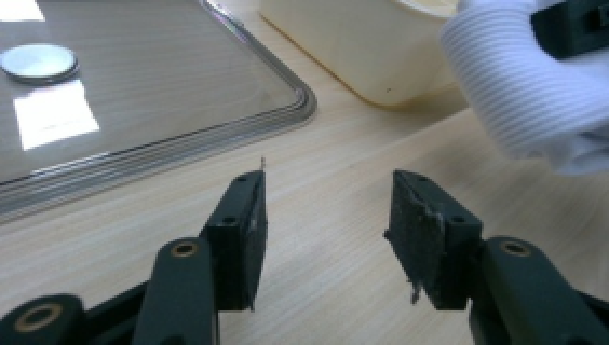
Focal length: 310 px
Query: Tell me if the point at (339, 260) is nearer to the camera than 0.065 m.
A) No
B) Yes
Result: A) No
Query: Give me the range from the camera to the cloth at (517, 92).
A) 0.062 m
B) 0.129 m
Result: B) 0.129 m
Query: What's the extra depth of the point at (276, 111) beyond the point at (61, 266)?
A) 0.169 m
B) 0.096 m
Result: B) 0.096 m
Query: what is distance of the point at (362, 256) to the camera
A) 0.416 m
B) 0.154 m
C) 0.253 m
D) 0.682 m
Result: B) 0.154 m
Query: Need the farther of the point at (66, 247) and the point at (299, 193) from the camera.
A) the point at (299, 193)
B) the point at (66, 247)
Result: A) the point at (299, 193)
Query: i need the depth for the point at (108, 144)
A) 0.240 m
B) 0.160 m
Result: B) 0.160 m
